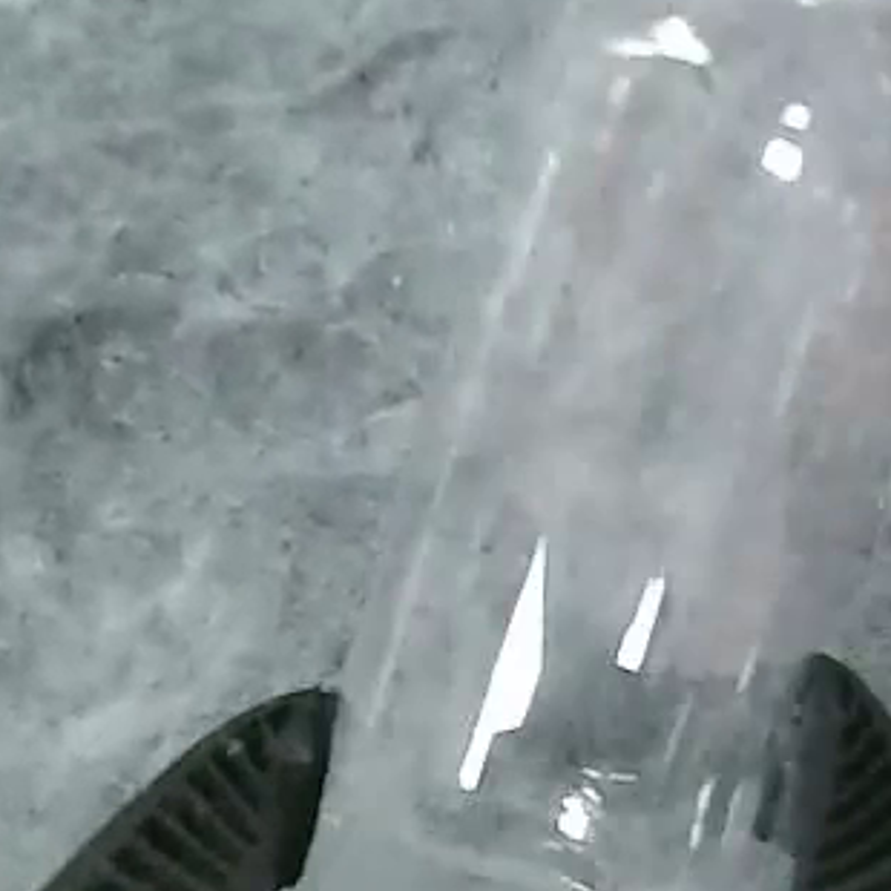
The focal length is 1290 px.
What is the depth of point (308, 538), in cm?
14.0
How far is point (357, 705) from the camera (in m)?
0.138
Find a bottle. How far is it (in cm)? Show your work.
Pixel: (711, 306)
Edge pixels: (457, 365), (829, 484)
Size in the image = √((829 - 457)² + (484 - 365)²) = 391 px
Actual size ≈ 4.1 cm
Distance = focal length × actual size / size in the image = 1290 × 4.1 / 391 = 13.5 cm
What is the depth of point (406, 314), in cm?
13.9
